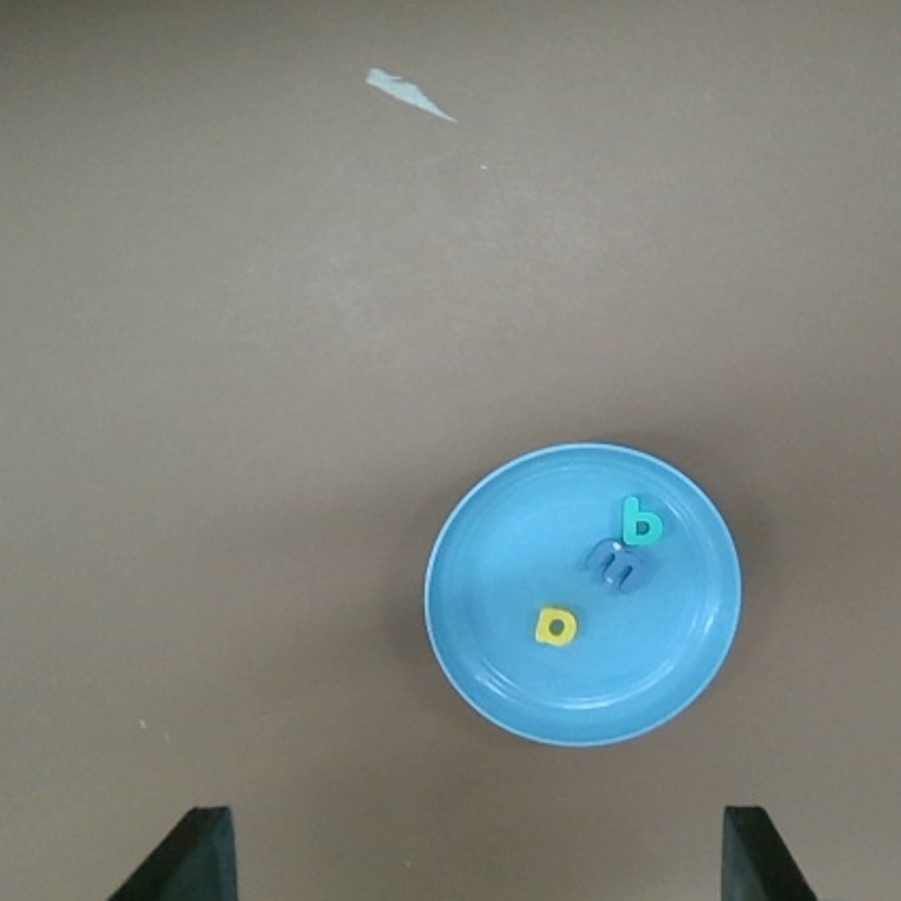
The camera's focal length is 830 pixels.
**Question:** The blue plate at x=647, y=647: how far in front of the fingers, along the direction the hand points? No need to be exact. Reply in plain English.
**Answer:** Counting only the direction the gripper points, the blue plate at x=647, y=647 is ahead of the jaw tips by 37 cm.

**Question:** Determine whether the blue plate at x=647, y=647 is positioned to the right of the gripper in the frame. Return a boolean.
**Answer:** True

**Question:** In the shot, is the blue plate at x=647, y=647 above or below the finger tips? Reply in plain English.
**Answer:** The blue plate at x=647, y=647 appears above the finger tips in the shot.

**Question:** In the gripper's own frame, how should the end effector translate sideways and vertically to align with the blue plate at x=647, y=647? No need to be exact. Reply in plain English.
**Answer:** The alignment correction needed for the blue plate at x=647, y=647 in the gripper's own frame is 8 cm to the right and 6 cm down.

